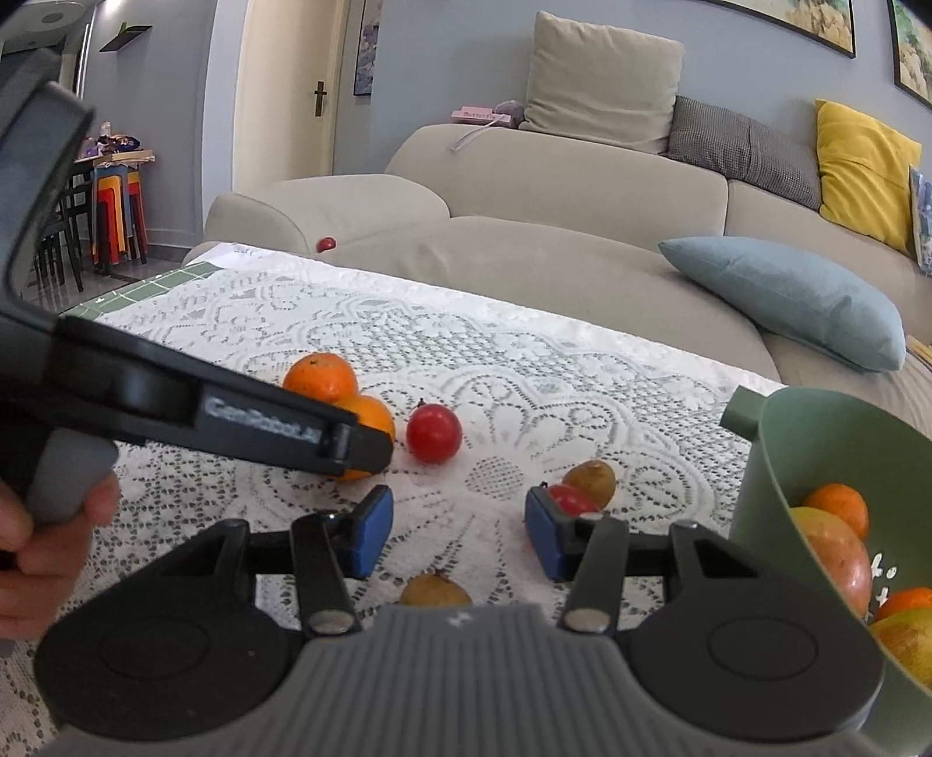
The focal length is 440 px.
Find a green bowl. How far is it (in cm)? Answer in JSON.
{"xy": [810, 437], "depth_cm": 17.5}
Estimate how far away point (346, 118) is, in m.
2.426
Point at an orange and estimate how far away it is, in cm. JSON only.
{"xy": [325, 377], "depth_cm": 23.1}
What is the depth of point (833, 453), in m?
0.175
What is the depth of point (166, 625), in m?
0.045
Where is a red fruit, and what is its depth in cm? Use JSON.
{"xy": [435, 432], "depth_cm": 22.0}
